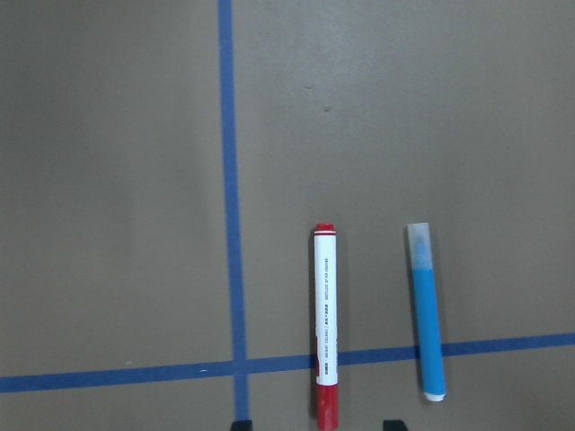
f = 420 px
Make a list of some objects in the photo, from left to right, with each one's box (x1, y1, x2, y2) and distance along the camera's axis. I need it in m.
1. red and white marker: [314, 224, 339, 431], 0.297 m
2. blue marker: [407, 223, 446, 401], 0.317 m

